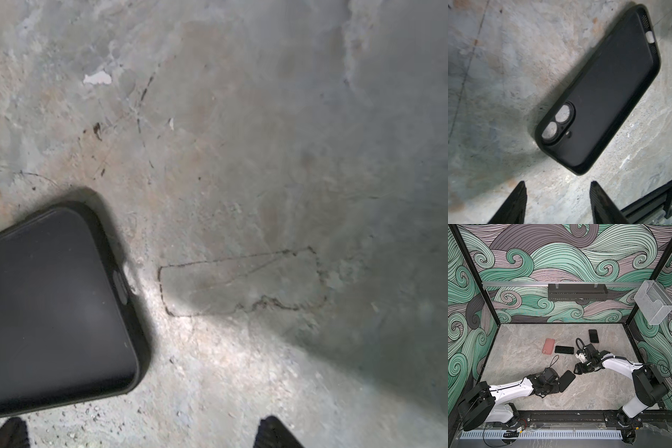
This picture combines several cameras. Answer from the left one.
Let me know the depth of the point at column 353, row 423. Tell me briefly.
About 12.6cm from the camera.
Which object lies further away from the lens, the case near column 23, row 311 or the point at column 358, row 47? Answer in a sentence.
The case near column 23, row 311 is further away.
So is the point at column 145, row 438 further from the camera than 30cm, would you say? Write 1 for yes and 0 for no.
0
please estimate depth for the point at column 37, row 368
Answer in a sentence.
It's roughly 14.7cm from the lens.
How far away from the viewer does the point at column 337, row 262 sit? Tell me briefly.
11.9cm from the camera.
Estimate, in the real 3D scene, the distance from the point at column 66, row 310 to the case near column 23, row 311. Tell me briefly.
Close to 2.3cm.
From the camera, how far is the point at column 66, row 310? Answer in a sentence.
The camera is 13.9cm from the point at column 66, row 310.
Where along the depth axis is the point at column 180, row 182, counting from the camera? Tell me briefly.
12.3cm from the camera.
